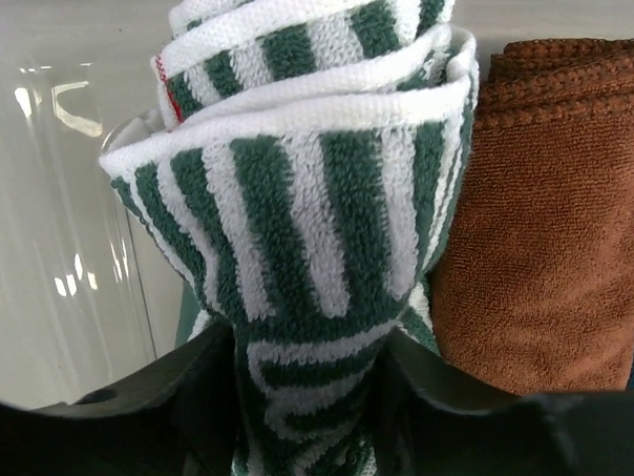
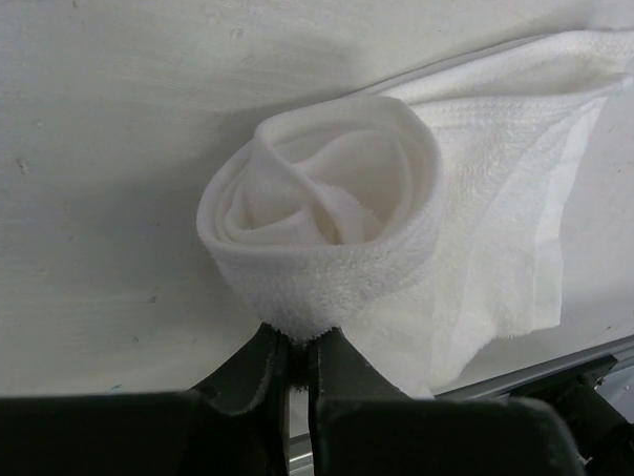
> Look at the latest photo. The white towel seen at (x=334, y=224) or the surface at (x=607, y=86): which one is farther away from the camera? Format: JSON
{"result": "surface at (x=607, y=86)"}
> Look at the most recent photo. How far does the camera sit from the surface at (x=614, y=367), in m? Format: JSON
{"result_m": 0.527}
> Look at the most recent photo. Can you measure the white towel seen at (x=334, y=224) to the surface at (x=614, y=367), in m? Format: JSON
{"result_m": 0.587}
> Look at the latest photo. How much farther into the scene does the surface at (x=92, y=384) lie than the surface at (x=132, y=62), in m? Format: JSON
{"result_m": 0.059}
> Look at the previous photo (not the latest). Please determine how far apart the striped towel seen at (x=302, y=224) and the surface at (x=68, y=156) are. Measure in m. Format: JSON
{"result_m": 0.148}
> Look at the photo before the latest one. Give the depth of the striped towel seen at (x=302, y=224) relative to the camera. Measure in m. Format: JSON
{"result_m": 0.077}
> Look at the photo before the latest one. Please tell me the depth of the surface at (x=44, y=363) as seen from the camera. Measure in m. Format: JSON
{"result_m": 0.221}
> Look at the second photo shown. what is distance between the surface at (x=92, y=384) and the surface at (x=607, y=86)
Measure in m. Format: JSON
{"result_m": 0.251}
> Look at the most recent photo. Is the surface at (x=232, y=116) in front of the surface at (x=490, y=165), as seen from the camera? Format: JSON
{"result": true}
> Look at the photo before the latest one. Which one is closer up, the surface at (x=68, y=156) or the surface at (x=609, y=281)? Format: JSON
{"result": "surface at (x=609, y=281)"}
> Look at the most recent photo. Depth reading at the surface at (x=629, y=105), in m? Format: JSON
{"result_m": 0.211}
